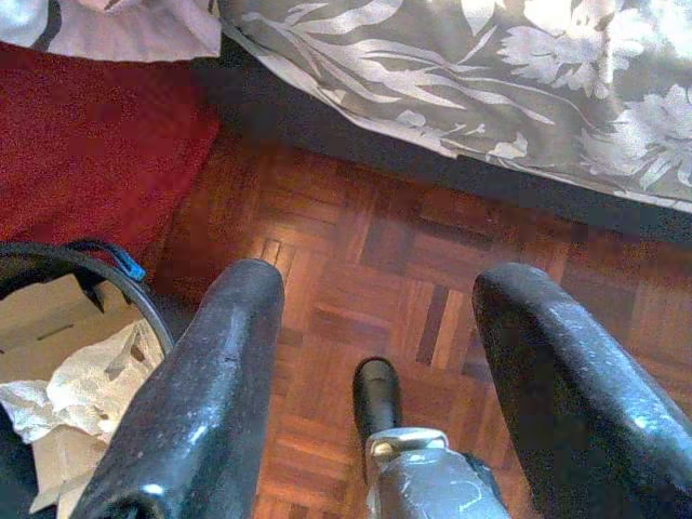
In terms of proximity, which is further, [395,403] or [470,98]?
[395,403]

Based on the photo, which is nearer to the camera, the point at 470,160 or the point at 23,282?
the point at 23,282

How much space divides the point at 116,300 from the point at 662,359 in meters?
0.810

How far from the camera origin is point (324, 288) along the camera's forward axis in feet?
2.280

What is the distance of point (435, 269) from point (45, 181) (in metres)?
0.524

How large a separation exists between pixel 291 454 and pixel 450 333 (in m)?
0.308

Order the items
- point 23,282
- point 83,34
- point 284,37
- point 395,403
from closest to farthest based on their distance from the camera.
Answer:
point 83,34, point 284,37, point 23,282, point 395,403

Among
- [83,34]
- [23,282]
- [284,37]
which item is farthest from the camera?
[23,282]

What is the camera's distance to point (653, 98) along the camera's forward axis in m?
0.369

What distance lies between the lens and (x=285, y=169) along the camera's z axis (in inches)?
28.06

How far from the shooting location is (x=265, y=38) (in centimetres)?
42.4

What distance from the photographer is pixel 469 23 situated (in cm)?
34.5

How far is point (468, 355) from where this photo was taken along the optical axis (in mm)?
689

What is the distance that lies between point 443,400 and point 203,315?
2.198ft

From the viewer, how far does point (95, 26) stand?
34.2cm

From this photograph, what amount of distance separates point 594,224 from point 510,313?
70.5cm

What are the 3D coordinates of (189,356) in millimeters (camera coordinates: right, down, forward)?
(-23, 14, 63)

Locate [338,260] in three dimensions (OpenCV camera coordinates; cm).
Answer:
(-1.3, 0.4, 70.0)

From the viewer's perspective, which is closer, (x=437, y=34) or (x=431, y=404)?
(x=437, y=34)

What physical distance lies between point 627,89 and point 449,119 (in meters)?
0.164

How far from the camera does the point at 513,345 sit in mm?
83

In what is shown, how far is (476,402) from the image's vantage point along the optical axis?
684 millimetres

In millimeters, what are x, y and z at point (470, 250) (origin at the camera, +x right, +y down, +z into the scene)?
(198, -12, 704)
